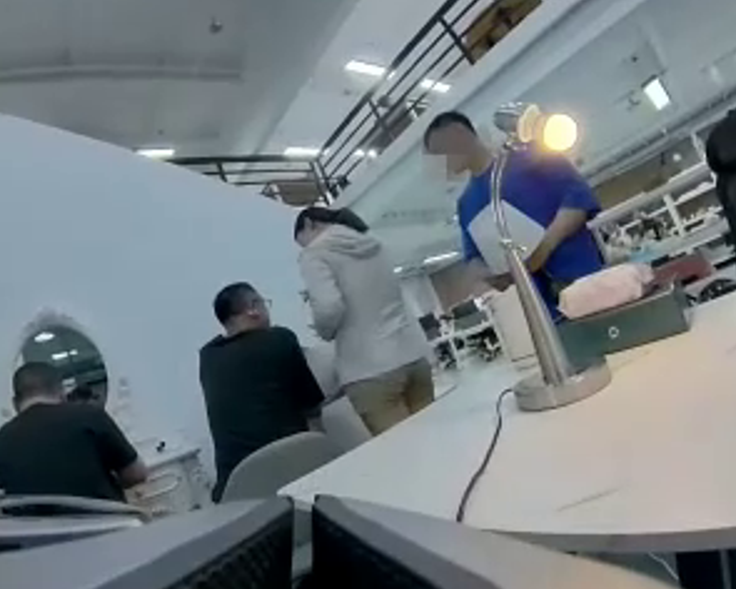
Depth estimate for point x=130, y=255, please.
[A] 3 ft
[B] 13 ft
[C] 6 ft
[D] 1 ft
[C] 6 ft
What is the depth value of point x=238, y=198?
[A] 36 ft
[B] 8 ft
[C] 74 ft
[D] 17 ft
[B] 8 ft
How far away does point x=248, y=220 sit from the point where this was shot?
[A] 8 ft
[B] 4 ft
[A] 8 ft
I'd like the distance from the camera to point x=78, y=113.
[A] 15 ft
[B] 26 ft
[A] 15 ft
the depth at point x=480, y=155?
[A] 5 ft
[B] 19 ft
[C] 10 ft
[A] 5 ft
